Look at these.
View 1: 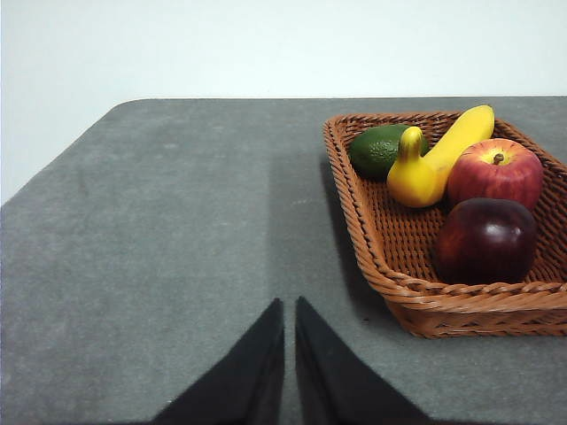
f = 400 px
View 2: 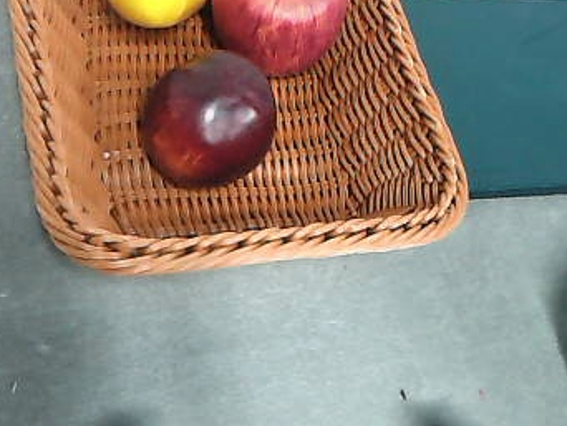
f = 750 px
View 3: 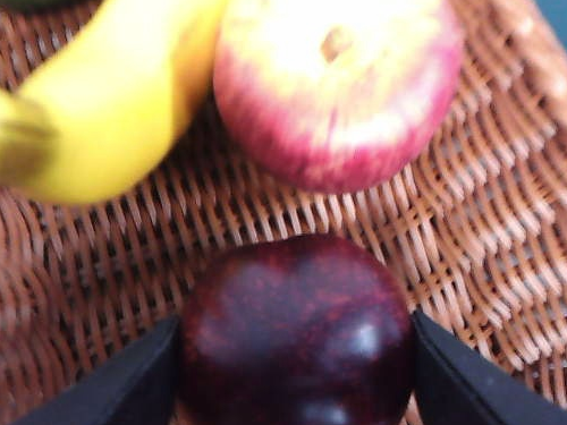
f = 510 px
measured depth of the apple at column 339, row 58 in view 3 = 12.8 centimetres
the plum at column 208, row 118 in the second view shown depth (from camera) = 32.9 centimetres
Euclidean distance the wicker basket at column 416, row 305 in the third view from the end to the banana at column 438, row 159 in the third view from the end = 18.7 centimetres
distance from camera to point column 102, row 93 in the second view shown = 38.7 centimetres
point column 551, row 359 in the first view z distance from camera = 25.1 centimetres
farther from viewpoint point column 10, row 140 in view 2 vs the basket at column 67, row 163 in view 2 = point column 10, row 140 in view 2
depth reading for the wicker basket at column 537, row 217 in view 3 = 15.2 centimetres
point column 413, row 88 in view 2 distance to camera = 37.8 centimetres
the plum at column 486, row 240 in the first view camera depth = 25.5 centimetres
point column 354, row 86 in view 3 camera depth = 12.5 centimetres
